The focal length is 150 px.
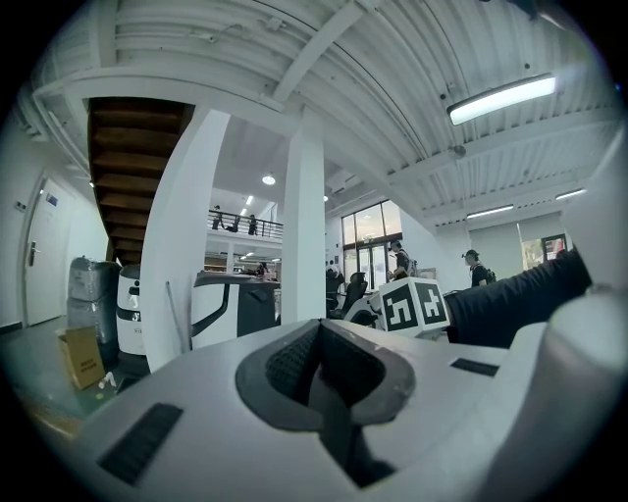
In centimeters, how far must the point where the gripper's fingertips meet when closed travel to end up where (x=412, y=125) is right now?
208.4

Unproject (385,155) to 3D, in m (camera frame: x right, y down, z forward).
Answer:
(0.935, -1.262, 1.739)

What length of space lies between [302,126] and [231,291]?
149.8cm

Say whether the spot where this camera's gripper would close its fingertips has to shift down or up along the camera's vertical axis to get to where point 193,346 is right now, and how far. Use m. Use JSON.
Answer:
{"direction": "down", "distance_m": 0.741}

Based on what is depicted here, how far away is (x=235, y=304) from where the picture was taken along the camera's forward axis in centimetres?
102.2

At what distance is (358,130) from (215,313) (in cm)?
226.5

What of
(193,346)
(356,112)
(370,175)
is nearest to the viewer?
(193,346)

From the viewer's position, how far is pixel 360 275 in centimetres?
213.9

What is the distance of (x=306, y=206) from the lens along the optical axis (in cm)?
97.1

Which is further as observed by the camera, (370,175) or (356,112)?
(370,175)

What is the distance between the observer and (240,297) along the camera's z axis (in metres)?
1.051

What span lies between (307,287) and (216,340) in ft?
2.842

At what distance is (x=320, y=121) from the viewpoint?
1.223 m

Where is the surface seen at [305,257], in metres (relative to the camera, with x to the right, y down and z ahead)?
(-0.071, 0.065, 0.908)

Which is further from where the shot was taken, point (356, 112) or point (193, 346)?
point (356, 112)

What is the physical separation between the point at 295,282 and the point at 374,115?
177.6 cm

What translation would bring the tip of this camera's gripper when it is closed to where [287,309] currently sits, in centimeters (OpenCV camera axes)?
(-19.9, 35.8, 80.6)

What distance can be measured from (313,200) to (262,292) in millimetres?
834

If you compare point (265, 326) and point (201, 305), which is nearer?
point (201, 305)

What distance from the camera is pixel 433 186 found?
2.299m

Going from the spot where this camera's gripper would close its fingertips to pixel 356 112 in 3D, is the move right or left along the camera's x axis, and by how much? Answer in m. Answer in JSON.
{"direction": "right", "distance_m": 0.395}

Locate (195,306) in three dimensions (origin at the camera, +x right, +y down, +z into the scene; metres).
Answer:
(-0.933, 0.459, 0.903)

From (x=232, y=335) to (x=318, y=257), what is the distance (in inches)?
36.36

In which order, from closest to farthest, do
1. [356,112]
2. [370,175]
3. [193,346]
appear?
1. [193,346]
2. [356,112]
3. [370,175]

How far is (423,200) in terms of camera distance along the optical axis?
9.361ft

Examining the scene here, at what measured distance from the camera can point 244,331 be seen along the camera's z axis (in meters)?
1.019

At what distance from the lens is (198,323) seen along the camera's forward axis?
87.0 centimetres
